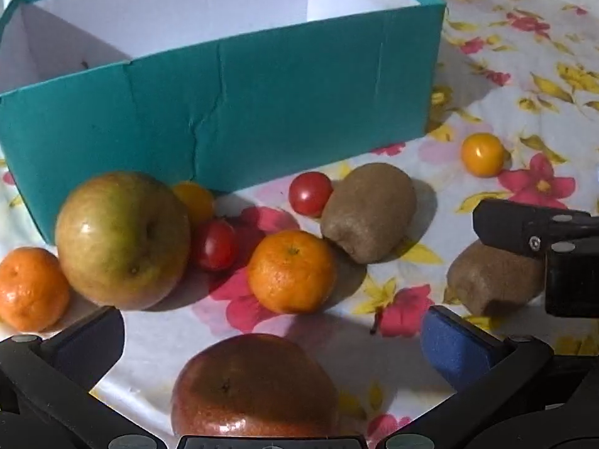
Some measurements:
Prompt: I'm wondering whether the orange near 291,268 is less wide than 1.9 centimeters.
A. No
B. Yes
Response: A

Prompt: Test: the brown kiwi near 368,214 width greater than 8 centimeters?
A. No
B. Yes
Response: A

Prompt: Can you tell how far the brown kiwi near 368,214 is from the camera?
A. 13.6 centimeters
B. 24.6 centimeters
C. 7.6 centimeters
Response: B

Prompt: how far is the teal box near 229,69 from the brown kiwi near 368,214 in real life
A. 3.8 centimeters
B. 10.8 centimeters
C. 18.2 centimeters
D. 6.4 centimeters
Response: B

